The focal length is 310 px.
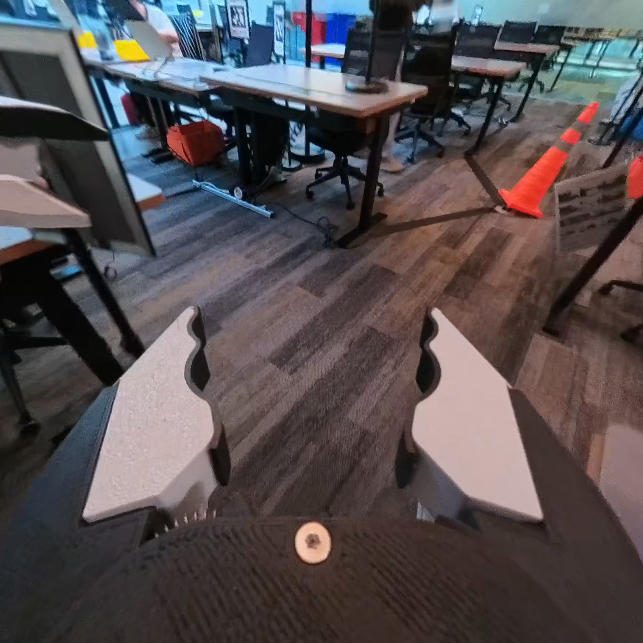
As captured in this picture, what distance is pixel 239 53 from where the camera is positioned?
10.513 ft

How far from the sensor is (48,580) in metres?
0.046

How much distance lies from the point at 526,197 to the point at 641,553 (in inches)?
108.64

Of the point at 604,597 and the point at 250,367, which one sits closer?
the point at 604,597

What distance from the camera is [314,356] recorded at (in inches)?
57.00

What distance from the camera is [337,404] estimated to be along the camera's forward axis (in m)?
1.274

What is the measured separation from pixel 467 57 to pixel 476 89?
35.6 centimetres

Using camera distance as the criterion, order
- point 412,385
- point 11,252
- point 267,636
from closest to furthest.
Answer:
point 267,636, point 11,252, point 412,385

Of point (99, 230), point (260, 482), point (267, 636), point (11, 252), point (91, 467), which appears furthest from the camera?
point (260, 482)

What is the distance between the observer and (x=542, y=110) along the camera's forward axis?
5.177 m

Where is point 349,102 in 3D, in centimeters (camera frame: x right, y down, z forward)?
(13.5, -107.6, 155.8)

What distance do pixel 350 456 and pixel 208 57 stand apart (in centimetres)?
502.8

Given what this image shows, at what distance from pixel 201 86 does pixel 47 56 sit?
7.048 feet

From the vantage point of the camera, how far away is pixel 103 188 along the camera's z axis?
489mm

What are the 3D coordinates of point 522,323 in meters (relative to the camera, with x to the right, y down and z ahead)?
(1.073, 0.023, 1.672)

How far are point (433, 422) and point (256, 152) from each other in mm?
2813

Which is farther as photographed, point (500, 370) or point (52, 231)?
point (500, 370)

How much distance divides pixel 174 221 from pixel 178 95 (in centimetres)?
89.1

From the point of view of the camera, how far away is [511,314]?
171.9cm

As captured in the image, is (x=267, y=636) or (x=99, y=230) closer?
(x=267, y=636)

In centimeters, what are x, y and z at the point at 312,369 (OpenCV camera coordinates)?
(-4.3, 23.0, 139.4)

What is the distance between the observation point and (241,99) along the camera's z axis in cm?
193.3

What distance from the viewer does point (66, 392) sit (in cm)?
124.3
